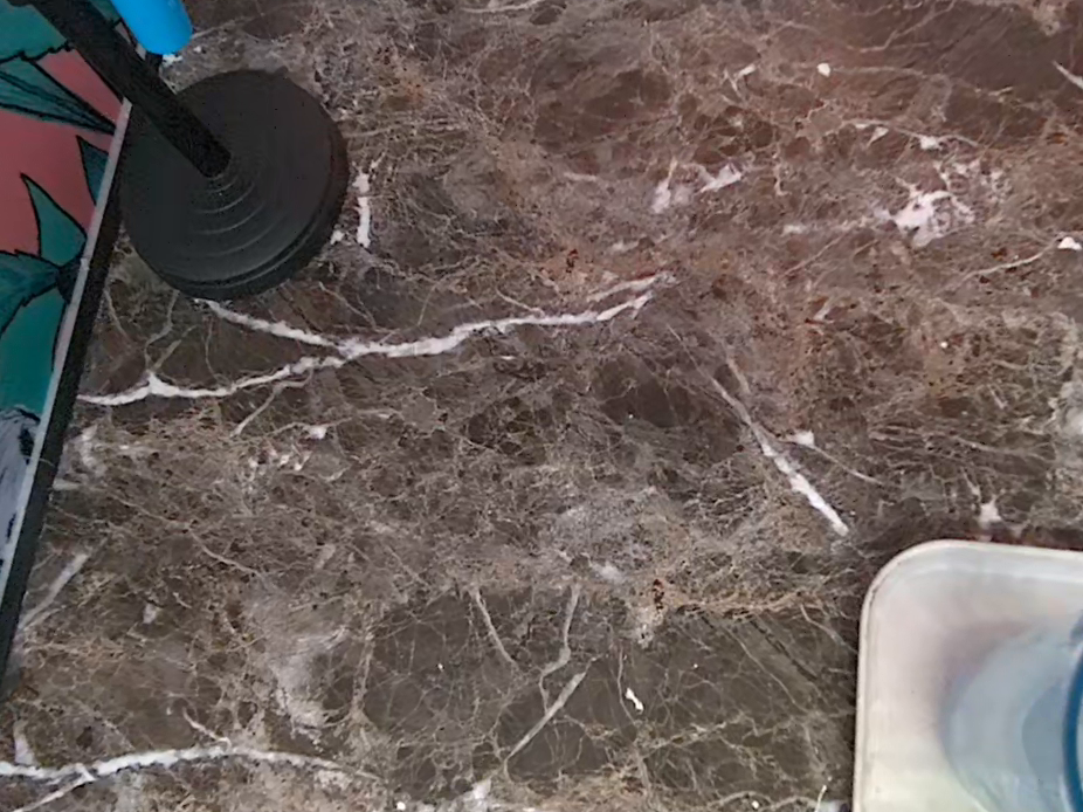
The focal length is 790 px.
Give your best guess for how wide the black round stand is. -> 11.2 cm, roughly.
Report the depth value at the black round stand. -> Roughly 37.3 cm.
